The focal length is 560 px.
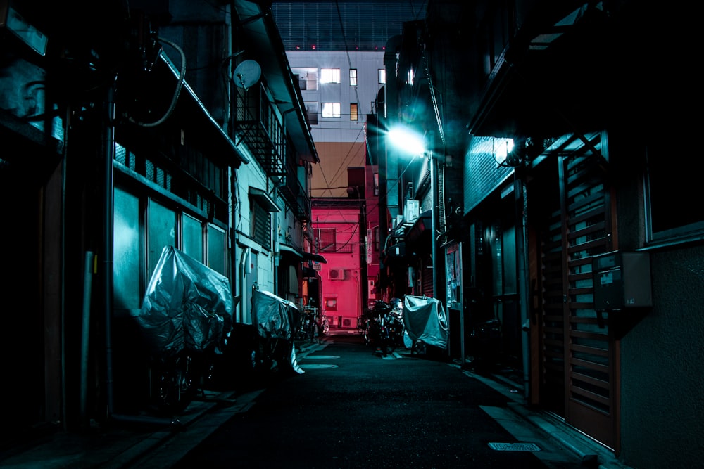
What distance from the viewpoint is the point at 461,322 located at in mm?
12695

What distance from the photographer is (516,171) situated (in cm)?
839

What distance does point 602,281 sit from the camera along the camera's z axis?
4.91 metres

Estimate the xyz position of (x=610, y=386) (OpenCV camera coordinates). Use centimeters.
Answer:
(241, 142, 521)

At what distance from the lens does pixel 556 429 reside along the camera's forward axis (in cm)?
634

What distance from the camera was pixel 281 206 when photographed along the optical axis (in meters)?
23.7

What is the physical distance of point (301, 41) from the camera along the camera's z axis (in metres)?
47.0

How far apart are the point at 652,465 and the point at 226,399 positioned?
6259mm

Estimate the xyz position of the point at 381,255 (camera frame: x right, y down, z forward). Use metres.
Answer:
(1.92, 1.35, 35.75)

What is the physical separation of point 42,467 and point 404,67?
79.6 ft

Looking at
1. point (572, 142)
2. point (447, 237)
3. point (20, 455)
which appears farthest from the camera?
point (447, 237)

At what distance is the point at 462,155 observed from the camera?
54.0 ft

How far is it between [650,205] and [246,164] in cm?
1350

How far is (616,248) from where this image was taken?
513 centimetres

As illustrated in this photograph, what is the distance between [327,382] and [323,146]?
120 feet

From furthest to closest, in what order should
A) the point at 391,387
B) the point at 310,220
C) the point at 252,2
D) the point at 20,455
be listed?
the point at 310,220 > the point at 252,2 > the point at 391,387 > the point at 20,455

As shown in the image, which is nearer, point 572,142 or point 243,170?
point 572,142

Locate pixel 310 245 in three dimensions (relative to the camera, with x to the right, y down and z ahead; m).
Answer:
(-2.79, 0.76, 37.84)

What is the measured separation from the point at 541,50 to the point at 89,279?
557 cm

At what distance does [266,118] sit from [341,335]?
19221 mm

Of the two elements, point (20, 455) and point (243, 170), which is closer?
point (20, 455)

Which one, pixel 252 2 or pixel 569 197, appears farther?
pixel 252 2

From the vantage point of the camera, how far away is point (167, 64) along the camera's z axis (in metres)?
8.95
